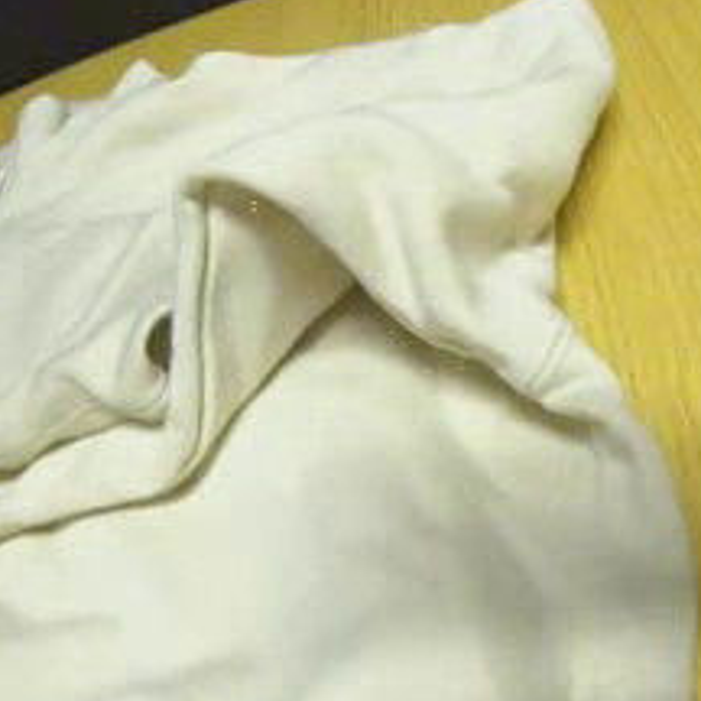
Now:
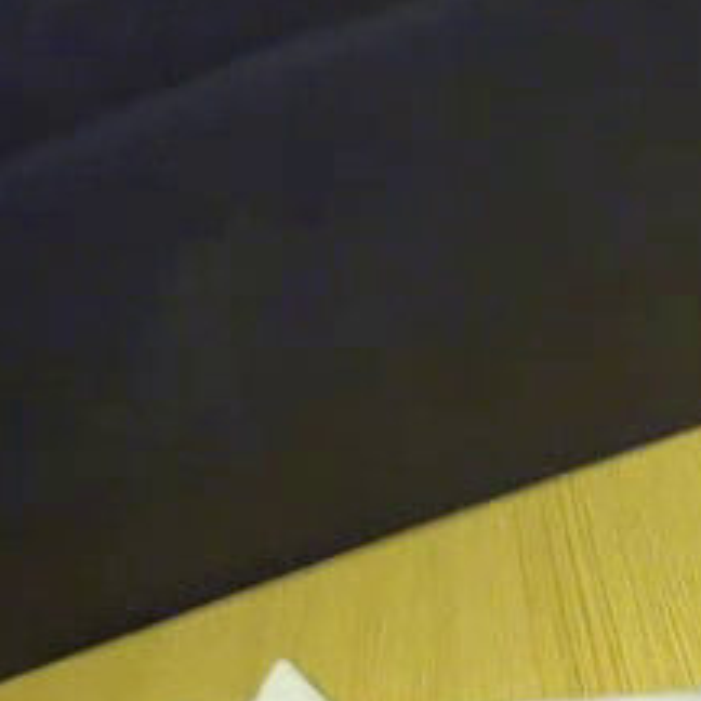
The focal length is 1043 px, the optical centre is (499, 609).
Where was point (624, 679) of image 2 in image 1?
[392, 46]
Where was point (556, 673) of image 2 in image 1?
[346, 49]
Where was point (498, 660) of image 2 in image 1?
[308, 50]
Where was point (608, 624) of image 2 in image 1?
[390, 25]
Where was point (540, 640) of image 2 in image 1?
[341, 38]
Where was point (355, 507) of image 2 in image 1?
out of view
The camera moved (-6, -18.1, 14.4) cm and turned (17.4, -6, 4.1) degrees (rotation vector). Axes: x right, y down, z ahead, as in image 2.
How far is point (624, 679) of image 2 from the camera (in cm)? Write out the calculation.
Match in image 1: (392, 46)
Lens distortion: too large to triangulate
Estimated depth: about 34.5 cm
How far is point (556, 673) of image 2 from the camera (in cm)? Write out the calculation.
Match in image 1: (346, 49)
Lens distortion: too large to triangulate
Estimated depth: about 36.1 cm
